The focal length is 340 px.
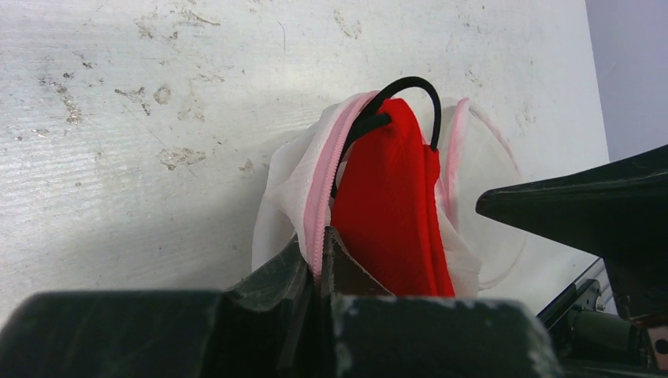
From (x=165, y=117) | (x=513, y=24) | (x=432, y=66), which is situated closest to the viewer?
(x=165, y=117)

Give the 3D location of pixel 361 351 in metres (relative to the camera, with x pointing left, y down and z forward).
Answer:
(-0.003, 0.014, 0.030)

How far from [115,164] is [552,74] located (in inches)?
19.70

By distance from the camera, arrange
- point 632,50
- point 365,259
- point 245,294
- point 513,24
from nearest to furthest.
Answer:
point 245,294
point 365,259
point 513,24
point 632,50

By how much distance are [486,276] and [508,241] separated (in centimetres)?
5.4

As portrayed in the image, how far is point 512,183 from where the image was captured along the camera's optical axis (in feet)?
1.174

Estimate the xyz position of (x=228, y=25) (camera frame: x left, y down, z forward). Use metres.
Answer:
(0.058, -0.095, 0.191)

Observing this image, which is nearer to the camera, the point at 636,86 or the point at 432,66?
the point at 432,66

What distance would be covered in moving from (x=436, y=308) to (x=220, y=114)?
17.7cm

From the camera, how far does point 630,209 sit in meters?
0.152

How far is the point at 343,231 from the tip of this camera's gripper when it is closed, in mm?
10

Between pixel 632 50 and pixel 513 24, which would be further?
pixel 632 50

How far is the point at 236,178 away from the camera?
0.619 ft

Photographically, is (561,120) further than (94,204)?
Yes

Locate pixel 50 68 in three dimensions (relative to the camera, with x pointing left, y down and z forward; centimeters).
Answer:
(12.1, -5.3, 14.4)

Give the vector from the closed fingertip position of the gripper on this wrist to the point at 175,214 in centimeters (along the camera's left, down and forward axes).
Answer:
(7.3, -0.6, 2.0)

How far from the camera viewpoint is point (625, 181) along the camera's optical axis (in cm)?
14.7

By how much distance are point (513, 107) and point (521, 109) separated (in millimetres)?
16

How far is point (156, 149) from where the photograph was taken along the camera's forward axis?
0.545 feet

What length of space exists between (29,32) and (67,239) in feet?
0.289

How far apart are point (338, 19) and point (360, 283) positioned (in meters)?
0.211

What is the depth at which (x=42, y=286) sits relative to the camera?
0.453 feet

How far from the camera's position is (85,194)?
14.9cm

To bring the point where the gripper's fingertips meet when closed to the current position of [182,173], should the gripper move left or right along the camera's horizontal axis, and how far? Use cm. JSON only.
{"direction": "left", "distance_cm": 7.1}

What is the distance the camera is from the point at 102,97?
0.507ft

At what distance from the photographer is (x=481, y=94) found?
339 mm

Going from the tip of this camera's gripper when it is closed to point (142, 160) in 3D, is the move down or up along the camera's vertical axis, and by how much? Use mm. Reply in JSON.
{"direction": "up", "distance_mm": 33}
